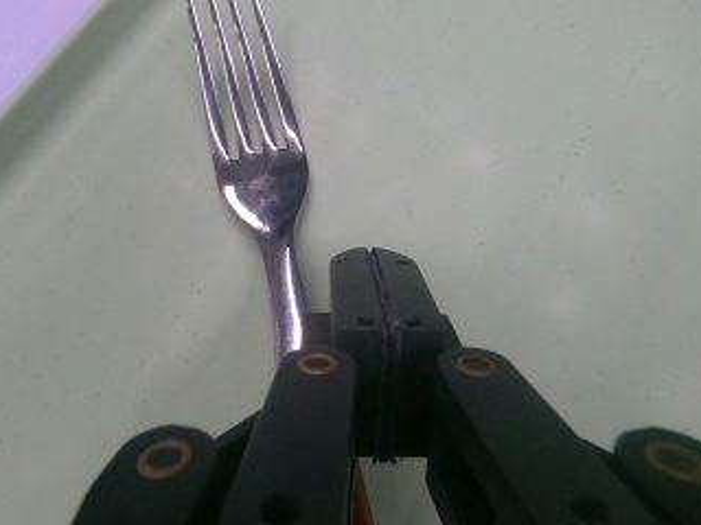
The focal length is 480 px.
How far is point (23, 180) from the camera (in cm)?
12.9
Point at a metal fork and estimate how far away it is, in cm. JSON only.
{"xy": [259, 162], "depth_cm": 12.9}
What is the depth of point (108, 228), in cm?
12.5
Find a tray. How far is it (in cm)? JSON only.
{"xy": [544, 138], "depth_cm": 12.9}
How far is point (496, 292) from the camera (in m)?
0.12
